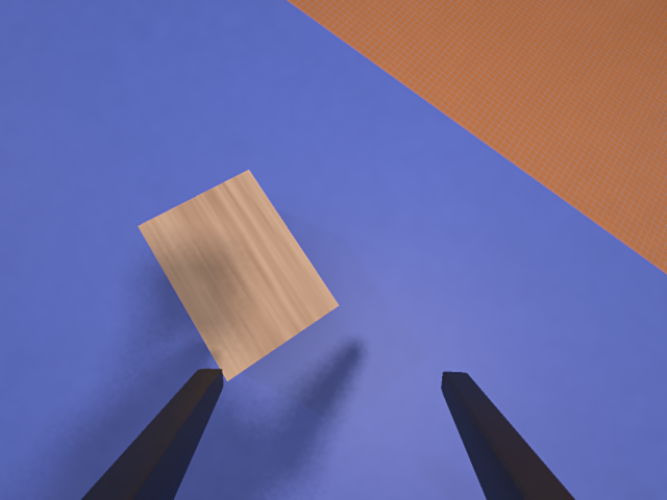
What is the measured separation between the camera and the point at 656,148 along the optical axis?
1167 mm

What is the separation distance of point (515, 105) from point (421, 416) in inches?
50.46

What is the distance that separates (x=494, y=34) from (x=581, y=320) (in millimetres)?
1405

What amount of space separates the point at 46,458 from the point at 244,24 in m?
0.254

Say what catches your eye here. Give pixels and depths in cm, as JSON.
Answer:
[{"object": "block", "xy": [238, 272], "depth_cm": 13.6}]

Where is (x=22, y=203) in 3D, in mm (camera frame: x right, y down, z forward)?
(-157, -23, 164)

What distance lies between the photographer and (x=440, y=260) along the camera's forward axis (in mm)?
185

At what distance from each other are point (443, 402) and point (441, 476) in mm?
33

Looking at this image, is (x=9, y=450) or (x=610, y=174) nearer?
(x=9, y=450)

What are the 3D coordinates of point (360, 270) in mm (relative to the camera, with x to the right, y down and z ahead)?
(14, 11, 177)

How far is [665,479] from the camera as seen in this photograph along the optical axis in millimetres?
168

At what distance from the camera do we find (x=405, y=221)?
0.189 m

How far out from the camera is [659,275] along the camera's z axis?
0.200m

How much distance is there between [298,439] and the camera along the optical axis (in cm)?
15.2

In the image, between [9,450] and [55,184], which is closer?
[9,450]

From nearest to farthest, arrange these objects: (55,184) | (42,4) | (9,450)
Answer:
1. (9,450)
2. (55,184)
3. (42,4)

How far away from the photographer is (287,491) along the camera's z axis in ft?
0.479

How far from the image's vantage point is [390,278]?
17.8 cm
